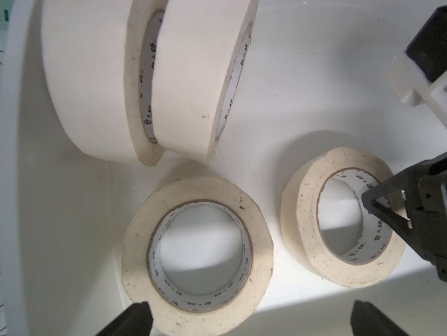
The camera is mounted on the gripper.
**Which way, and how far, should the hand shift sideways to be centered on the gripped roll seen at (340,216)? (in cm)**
right by 9.9

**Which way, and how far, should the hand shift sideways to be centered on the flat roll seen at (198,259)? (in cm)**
left by 4.7

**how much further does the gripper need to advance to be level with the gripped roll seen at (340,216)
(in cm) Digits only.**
13.3

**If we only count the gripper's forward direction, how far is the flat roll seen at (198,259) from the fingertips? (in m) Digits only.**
0.091

